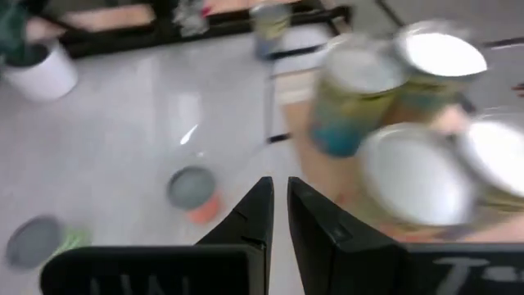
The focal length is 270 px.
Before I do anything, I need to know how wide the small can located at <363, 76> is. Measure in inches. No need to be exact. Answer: 2
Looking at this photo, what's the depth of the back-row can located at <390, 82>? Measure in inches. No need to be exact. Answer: 8
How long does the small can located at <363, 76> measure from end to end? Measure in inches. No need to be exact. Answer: 4
